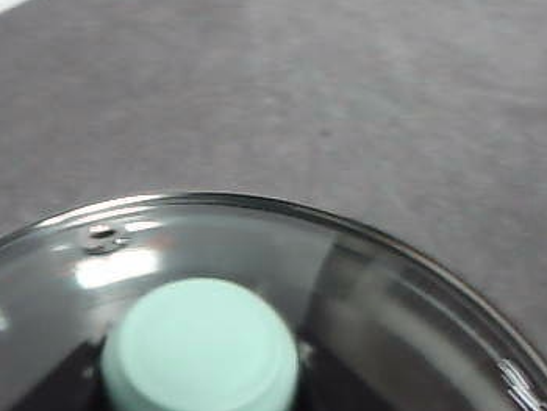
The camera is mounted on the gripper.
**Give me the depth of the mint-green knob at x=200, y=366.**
That's 0.101 m.

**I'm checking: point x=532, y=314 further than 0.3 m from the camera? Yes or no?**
Yes

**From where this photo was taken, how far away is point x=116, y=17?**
0.556 m from the camera.

